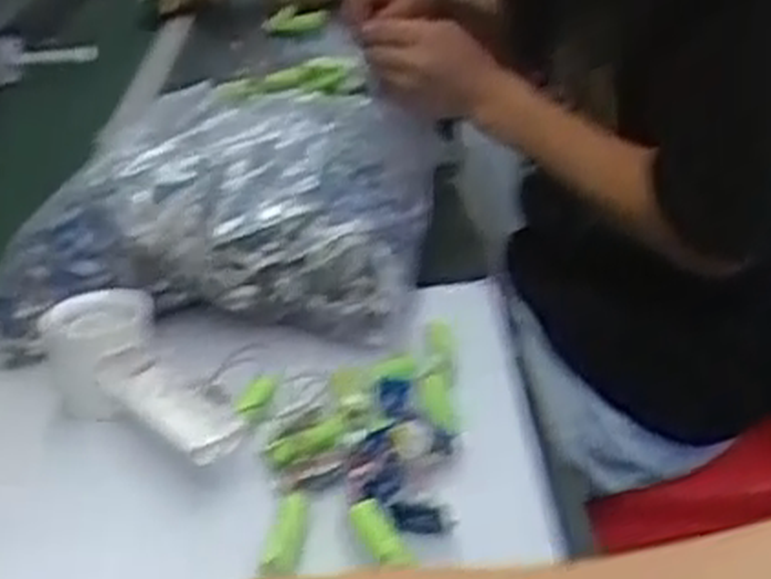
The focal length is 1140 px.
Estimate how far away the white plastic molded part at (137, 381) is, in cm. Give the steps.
Edges: (72, 296), (201, 465)
Physical size: about 12.1 cm
Apparent size = sqrt((201 - 72)^2 + (465 - 296)^2) = 213 px
Distance = focal length * physical size / apparent size = 1140 * 12.1 / 213 = 64.8 cm
